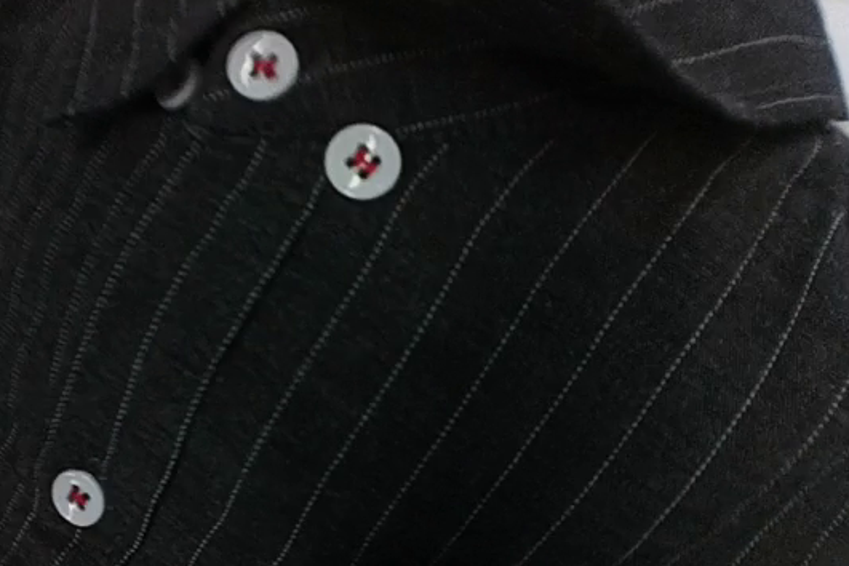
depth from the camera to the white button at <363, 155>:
10.0 cm
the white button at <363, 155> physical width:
1.4 cm
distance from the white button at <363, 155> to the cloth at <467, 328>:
3.8 cm
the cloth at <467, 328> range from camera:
9.8 cm
